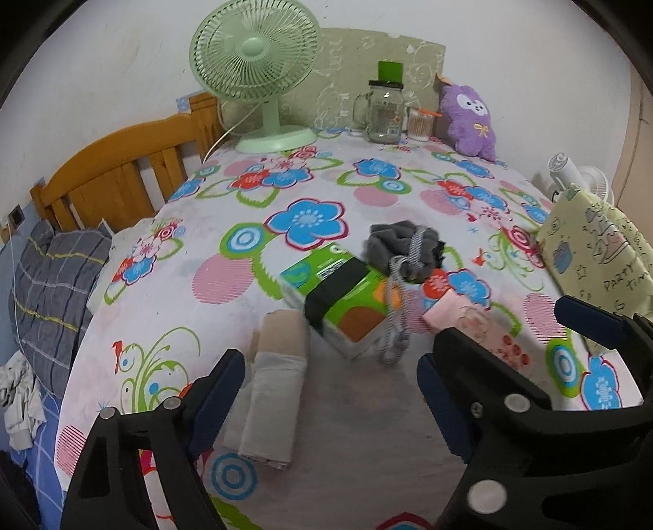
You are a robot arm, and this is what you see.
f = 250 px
By how much does the camera's distance to point [209, 228] exceed its distance to point [374, 365]?

roughly 10.2 cm

Give a pixel on the flowered table, and its distance along the optical axis in centimetres.

[367, 469], 10.6 cm

Can you estimate how far point [278, 391] is from the folded beige cloth near [274, 391]?

roughly 0.2 cm

Distance of point [415, 334] from the lens?

roughly 16.3 cm

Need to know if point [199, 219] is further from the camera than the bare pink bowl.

not found

